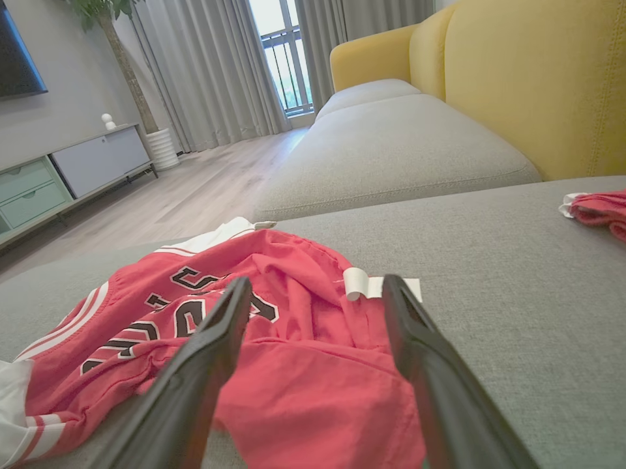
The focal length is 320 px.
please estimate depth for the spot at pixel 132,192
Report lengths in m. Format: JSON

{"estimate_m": 2.7}

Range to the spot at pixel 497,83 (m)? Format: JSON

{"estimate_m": 0.8}

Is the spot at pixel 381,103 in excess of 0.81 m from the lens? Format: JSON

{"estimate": true}

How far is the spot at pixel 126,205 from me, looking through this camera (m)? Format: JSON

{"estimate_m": 2.3}

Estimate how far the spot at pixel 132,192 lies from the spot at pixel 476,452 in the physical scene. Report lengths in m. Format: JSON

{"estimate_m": 3.1}

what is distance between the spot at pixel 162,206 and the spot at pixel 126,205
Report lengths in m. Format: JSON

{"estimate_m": 0.4}

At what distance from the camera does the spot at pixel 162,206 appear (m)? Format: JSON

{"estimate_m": 2.1}

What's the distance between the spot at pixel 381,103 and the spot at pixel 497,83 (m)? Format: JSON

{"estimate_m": 0.6}

